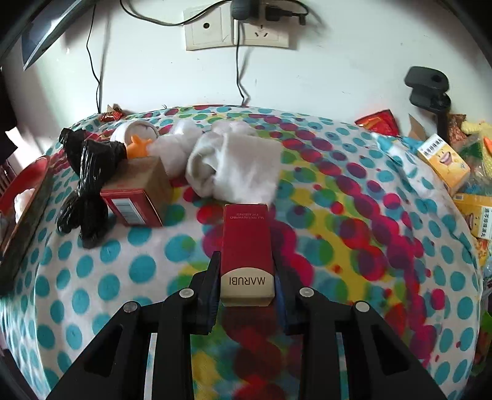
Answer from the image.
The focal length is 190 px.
> Tell me how wide the brown-red box at pixel 246,260 is.
Best guess: 2.8cm.
> As seen in the photo, which lies farther from the camera: the brown-red box at pixel 246,260 or the orange toy at pixel 137,149?
It's the orange toy.
